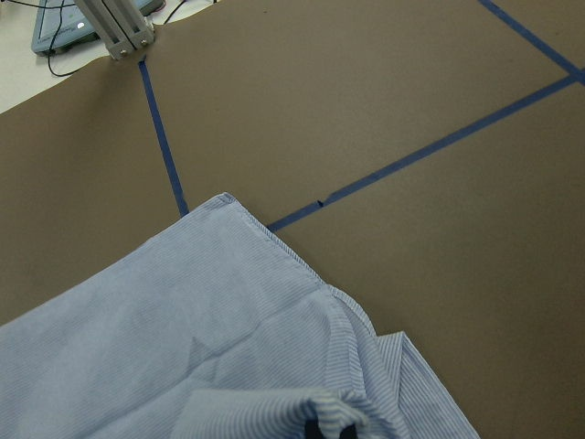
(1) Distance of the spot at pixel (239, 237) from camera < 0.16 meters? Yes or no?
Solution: no
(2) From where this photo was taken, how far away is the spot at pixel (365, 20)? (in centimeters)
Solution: The estimated depth of the spot at pixel (365, 20) from the camera is 51.1 centimeters.
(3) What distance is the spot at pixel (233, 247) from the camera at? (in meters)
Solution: Along the camera's viewing axis, the spot at pixel (233, 247) is 0.389 meters out.
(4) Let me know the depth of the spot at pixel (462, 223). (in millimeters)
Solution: The estimated depth of the spot at pixel (462, 223) from the camera is 348 millimeters.
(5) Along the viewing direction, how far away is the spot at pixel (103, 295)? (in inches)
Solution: The range from the camera to the spot at pixel (103, 295) is 15.9 inches.
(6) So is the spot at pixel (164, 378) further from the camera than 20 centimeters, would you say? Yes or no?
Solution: yes
